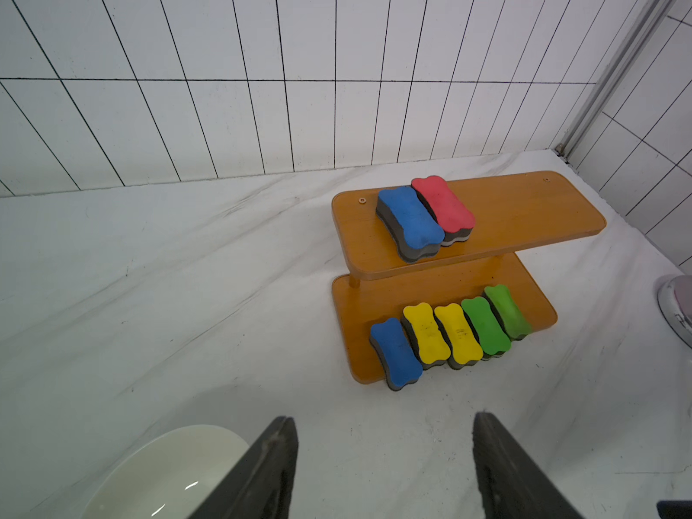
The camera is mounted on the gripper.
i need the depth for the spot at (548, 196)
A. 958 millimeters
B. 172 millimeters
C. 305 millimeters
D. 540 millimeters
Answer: C
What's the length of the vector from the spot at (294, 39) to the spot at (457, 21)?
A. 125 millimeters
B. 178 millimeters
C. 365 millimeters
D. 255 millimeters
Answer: D
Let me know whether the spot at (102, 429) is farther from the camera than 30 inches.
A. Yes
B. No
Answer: B
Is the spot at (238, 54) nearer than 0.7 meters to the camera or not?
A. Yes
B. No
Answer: A
